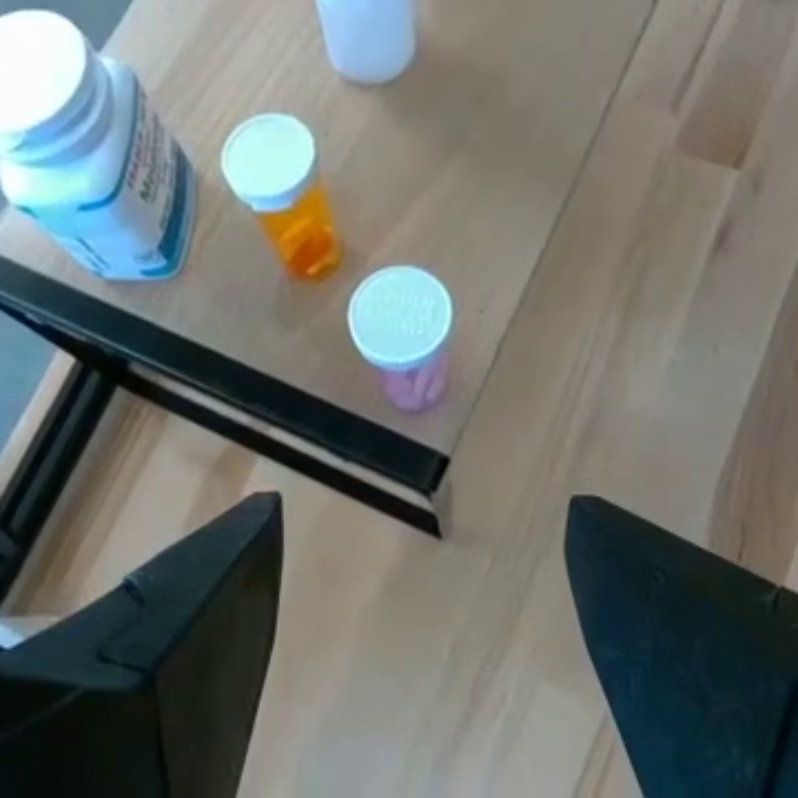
Which way does the pink vial at x=406, y=333 have to go in the picture to reach the orange vial at x=282, y=191? Up or down?
Options: down | up
up
If the orange vial at x=282, y=191 were picked up and set down at the large white bottle, which way would it have moved across the image: left or right?
Options: right | left
left
Toward the orange vial at x=282, y=191: must the pink vial at x=406, y=333 shift left or right in the frame?
Options: right | left
left
Should the large white bottle go down or up in the frame in order to reach the pink vial at x=406, y=333?
Options: down | up
down
